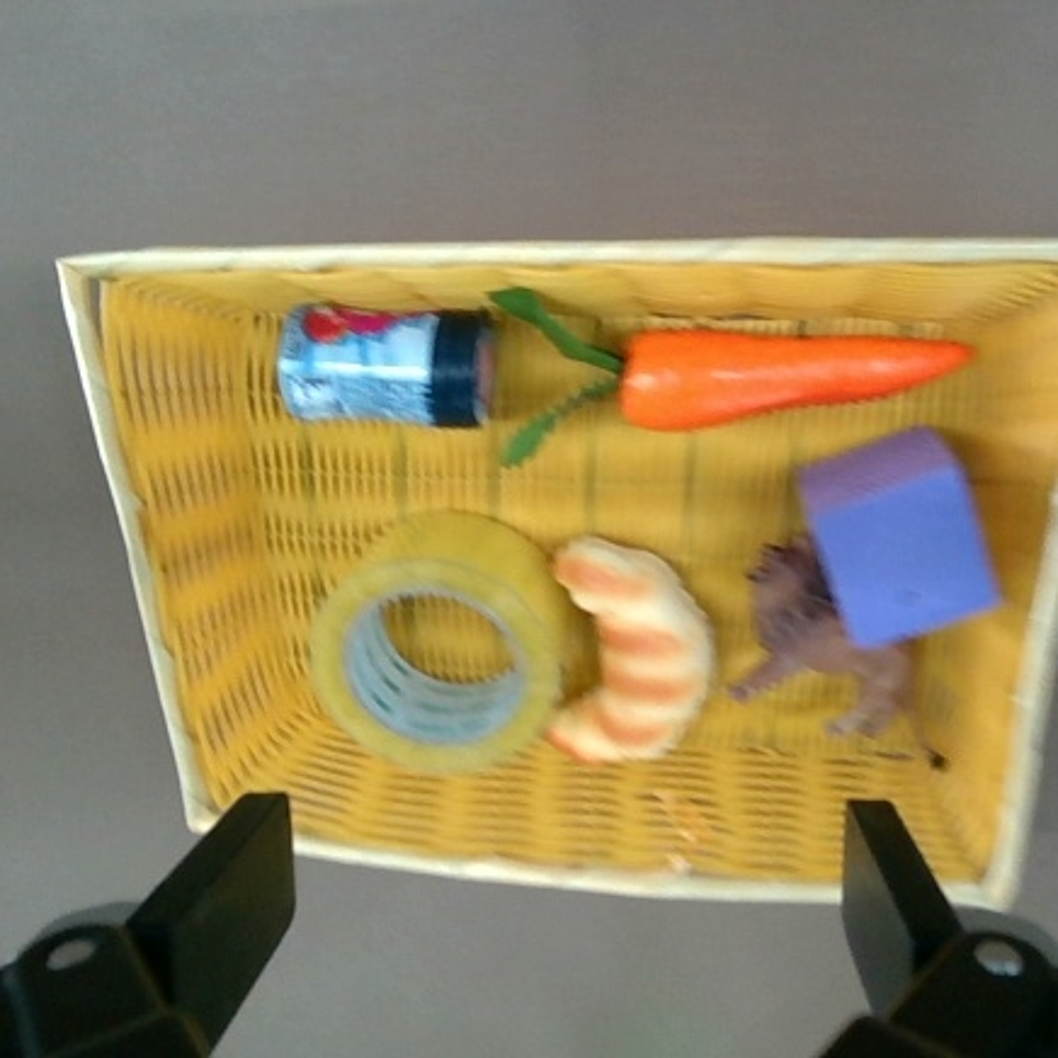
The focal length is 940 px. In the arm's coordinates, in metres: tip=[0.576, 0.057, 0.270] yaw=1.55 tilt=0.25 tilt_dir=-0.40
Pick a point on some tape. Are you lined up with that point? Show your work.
Tape: pixel (435, 724)
Spot straight below the gripper: (659, 427)
Error right in the picture ≈ -0.105 m
Error up in the picture ≈ -0.145 m
Picture right, in the arm's axes = (cos(yaw), sin(yaw)) = (cos(1.55), sin(1.55)) = (0.021, 1.000)
Picture up, in the arm's axes = (-sin(yaw), cos(yaw)) = (-1.000, 0.021)
Move = error right × picture right + error up × picture up = -0.105 × (0.021, 1.000) + (-0.145) × (-1.000, 0.021) = (0.143, -0.108) m
Goal = tip + move = (0.576, 0.057) + (0.143, -0.108) = (0.719, -0.051) m
Length of the move = √(0.143² + (-0.108)²) = 0.179 m
Lined up (within 0.02 m)? 0.179 ≥ 0.02, so no
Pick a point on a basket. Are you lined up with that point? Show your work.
Basket: pixel (253, 510)
Spot straight below the gripper: (659, 427)
Error right in the picture ≈ -0.197 m
Error up in the picture ≈ -0.053 m
Picture right, in the arm's axes = (cos(yaw), sin(yaw)) = (cos(1.55), sin(1.55)) = (0.021, 1.000)
Picture up, in the arm's axes = (-sin(yaw), cos(yaw)) = (-1.000, 0.021)
Move = error right × picture right + error up × picture up = -0.197 × (0.021, 1.000) + (-0.053) × (-1.000, 0.021) = (0.049, -0.198) m
Goal = tip + move = (0.576, 0.057) + (0.049, -0.198) = (0.625, -0.141) m
Length of the move = √(0.049² + (-0.198)²) = 0.204 m
Lined up (within 0.02 m)? 0.204 ≥ 0.02, so no
